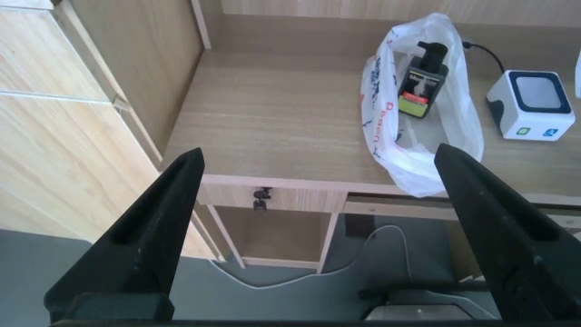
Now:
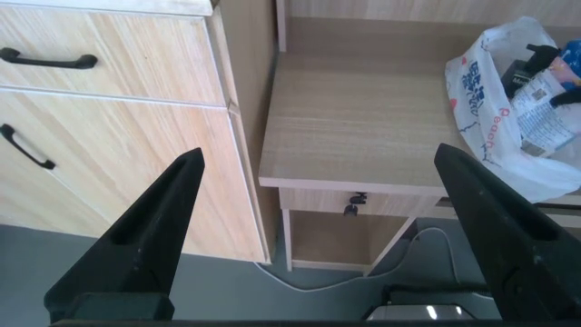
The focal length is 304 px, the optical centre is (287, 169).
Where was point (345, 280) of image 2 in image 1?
[298, 277]
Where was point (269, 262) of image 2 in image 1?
[222, 260]
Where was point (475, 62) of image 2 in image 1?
[379, 57]
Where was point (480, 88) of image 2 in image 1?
[377, 83]
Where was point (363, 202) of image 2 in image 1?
[268, 196]
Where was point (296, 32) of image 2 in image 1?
[226, 29]
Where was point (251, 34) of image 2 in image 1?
[146, 30]
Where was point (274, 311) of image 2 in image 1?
[225, 308]
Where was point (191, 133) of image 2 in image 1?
[89, 128]
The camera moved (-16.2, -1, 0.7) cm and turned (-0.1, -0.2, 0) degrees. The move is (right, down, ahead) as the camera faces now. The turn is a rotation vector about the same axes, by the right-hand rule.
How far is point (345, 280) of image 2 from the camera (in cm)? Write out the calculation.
In image 1: (298, 277)
Lens distortion: small
Without the rotation = (298, 277) rotated by (0.1, 0.2, 0) degrees = (299, 276)
Disparity in x = 299 - 345 = -46 px
Pixels from centre = 299 - 287 = 12 px
Depth = (focal length · move right - pixels from centre · move ahead) / disparity = (304 · (-16.2) - 12 · 0.7) / (-46) = (-4924.8 - 8.4) / (-46) = -4933.2 / (-46) = 107.2 cm
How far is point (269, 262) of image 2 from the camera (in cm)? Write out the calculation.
In image 1: (222, 260)
Lens distortion: small
Without the rotation = (222, 260) rotated by (0.1, 0.2, 0) degrees = (223, 259)
Disparity in x = 223 - 269 = -46 px
Pixels from centre = 223 - 287 = -64 px
Depth = (focal length · move right - pixels from centre · move ahead) / disparity = (304 · (-16.2) - (-64) · 0.7) / (-46) = (-4924.8 - (-44.8)) / (-46) = -4880 / (-46) = 106.1 cm
